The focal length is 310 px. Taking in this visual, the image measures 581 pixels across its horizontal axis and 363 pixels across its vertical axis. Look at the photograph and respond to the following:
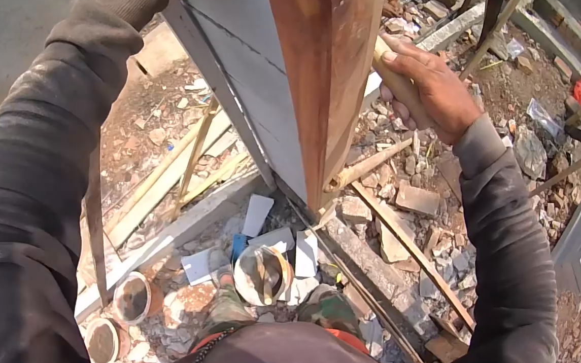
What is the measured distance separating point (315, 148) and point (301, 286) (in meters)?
1.085

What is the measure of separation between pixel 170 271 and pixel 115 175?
0.788 m

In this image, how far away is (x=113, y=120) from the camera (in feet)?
6.410

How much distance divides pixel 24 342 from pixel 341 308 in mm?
753

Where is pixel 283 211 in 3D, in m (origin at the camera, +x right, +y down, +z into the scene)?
(-0.032, 0.144, 1.522)

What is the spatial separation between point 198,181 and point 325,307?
1.167 m

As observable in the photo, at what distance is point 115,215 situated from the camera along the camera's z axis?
1676 millimetres

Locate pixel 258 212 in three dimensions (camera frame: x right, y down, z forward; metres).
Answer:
(-0.154, 0.146, 1.479)

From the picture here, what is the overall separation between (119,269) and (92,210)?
960 millimetres

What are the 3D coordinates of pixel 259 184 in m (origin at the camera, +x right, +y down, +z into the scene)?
(-0.148, 0.015, 1.499)

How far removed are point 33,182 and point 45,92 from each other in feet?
0.235

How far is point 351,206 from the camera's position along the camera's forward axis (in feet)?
4.603

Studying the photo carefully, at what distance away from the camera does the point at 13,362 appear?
0.116 m

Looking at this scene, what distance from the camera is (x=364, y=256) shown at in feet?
4.224

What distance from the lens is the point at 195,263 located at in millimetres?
1382

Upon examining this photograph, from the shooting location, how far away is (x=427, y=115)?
13.66 inches

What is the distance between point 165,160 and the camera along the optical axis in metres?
1.787

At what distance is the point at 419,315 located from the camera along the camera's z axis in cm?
121.3
